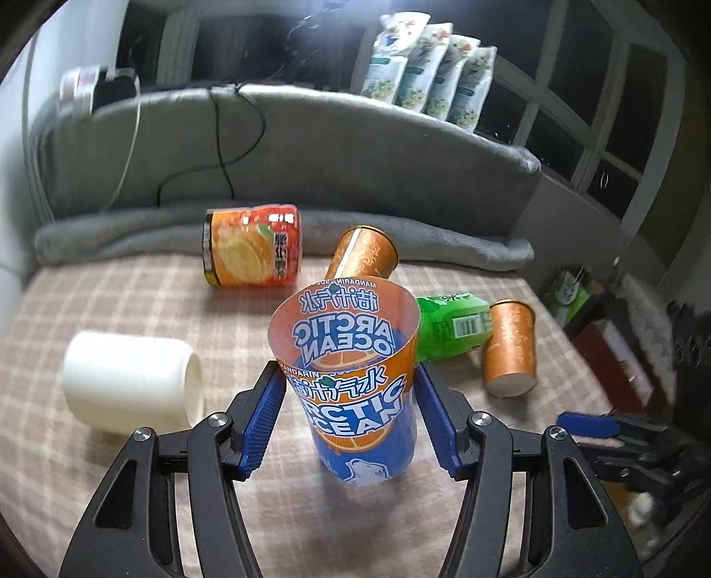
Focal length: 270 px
does pixel (286, 462) exceed 100 millimetres in distance from the camera
(yes/no)

Yes

what is distance of pixel (560, 368) to the camera

284 millimetres

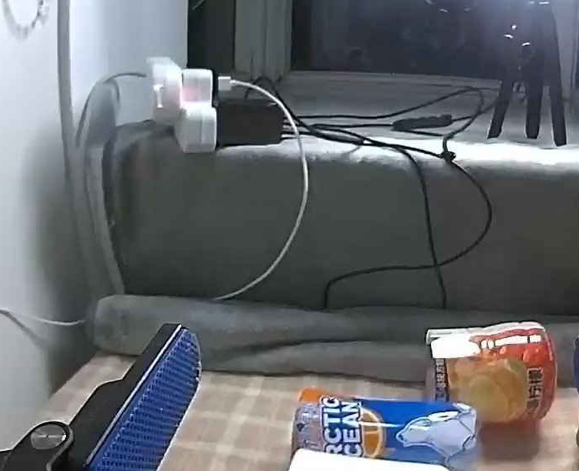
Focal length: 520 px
does pixel (90, 210) exceed 270 millimetres in distance from the camera
(yes/no)

Yes

what is distance of pixel (437, 307) to the camera

470 millimetres

